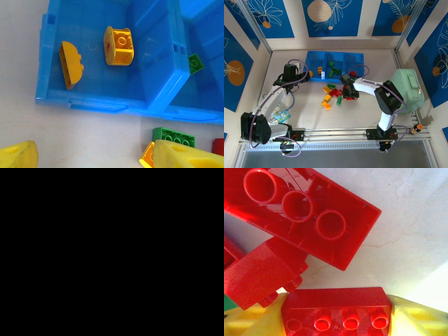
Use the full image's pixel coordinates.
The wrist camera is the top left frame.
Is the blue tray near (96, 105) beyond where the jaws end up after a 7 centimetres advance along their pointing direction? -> yep
